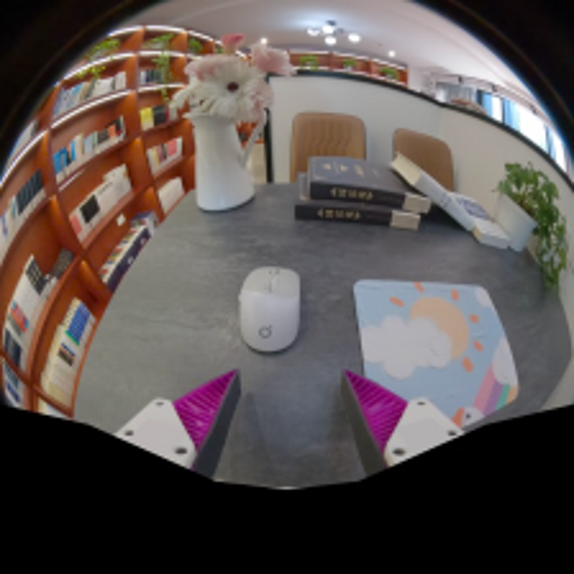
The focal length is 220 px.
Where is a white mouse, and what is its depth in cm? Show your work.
Position in the image: (270, 298)
Edges: (242, 308), (298, 308)
Size in pixels = 298 - 242 = 56 px
Physical size ≈ 5.6 cm
Depth = focal length × physical size / size in pixels = 220 × 5.6 / 56 = 22.0 cm
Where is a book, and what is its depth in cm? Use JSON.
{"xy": [354, 180], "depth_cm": 35.5}
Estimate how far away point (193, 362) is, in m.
0.211
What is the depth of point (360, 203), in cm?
36.1
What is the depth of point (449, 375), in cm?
18.4
